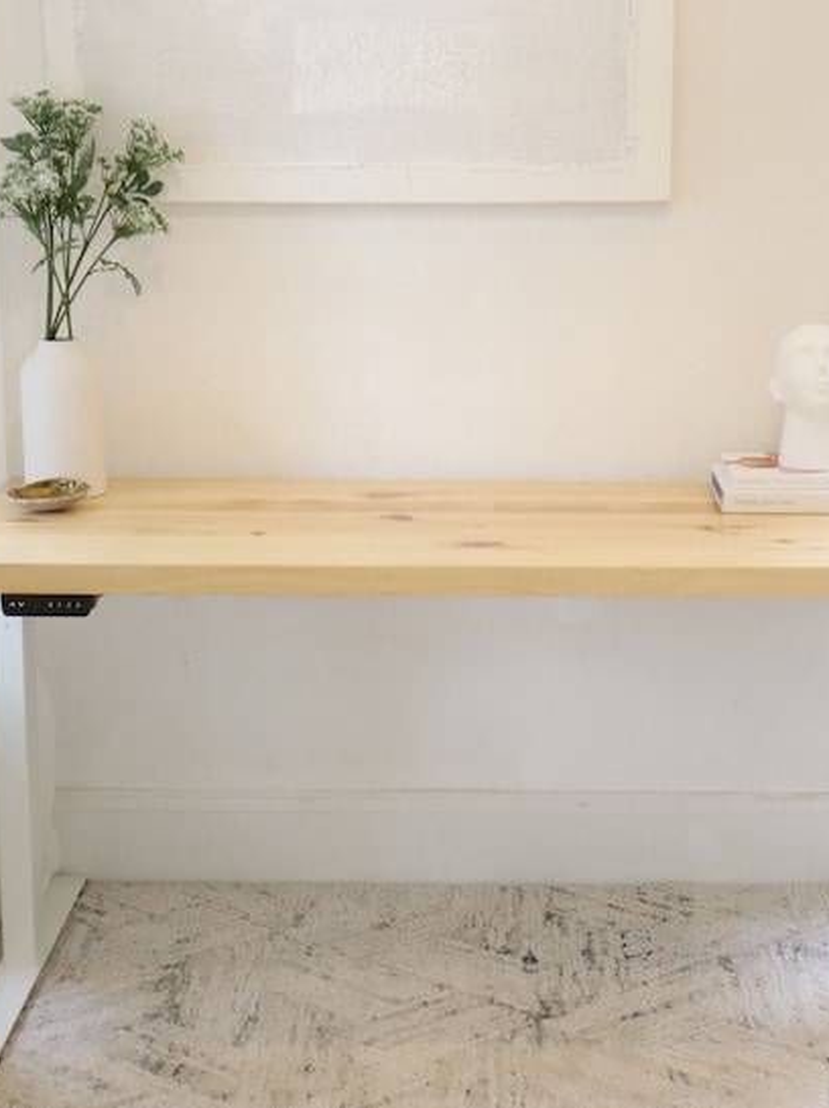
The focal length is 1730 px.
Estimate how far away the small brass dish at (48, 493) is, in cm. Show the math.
Opposite edges: (9, 500), (89, 489)
Physical size ≈ 11.2 cm
Size in the image = sqrt((89 - 9)^2 + (500 - 489)^2) = 81 px
Depth = focal length * physical size / size in the image = 1730 * 11.2 / 81 = 239.2 cm
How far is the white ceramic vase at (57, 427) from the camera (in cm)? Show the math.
Opposite edges: (59, 340), (64, 478)
Physical size ≈ 19.7 cm
Size in the image = sqrt((64 - 59)^2 + (478 - 340)^2) = 138 px
Depth = focal length * physical size / size in the image = 1730 * 19.7 / 138 = 247.0 cm
